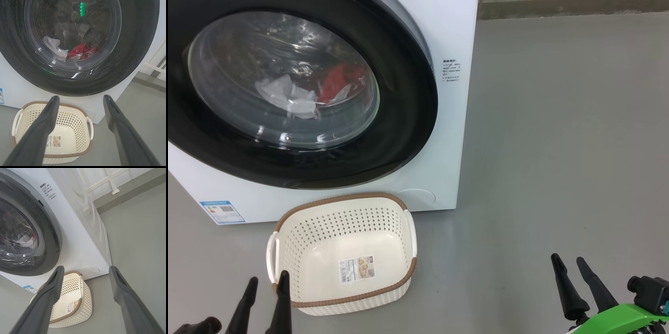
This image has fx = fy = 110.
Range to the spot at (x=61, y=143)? 514 mm
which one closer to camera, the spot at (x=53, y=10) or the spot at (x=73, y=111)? The spot at (x=53, y=10)
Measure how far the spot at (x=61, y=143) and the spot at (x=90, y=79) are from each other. 342 mm
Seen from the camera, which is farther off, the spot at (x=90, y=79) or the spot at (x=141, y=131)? The spot at (x=141, y=131)
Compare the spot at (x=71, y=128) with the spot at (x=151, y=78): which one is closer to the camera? The spot at (x=71, y=128)
